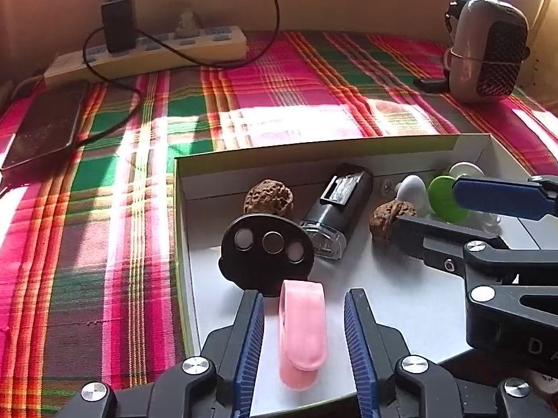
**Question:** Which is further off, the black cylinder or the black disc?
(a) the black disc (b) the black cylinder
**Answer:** b

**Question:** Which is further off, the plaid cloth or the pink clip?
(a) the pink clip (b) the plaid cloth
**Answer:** b

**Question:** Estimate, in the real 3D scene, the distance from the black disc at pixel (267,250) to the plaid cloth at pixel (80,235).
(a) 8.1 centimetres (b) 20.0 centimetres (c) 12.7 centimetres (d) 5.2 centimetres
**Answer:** c

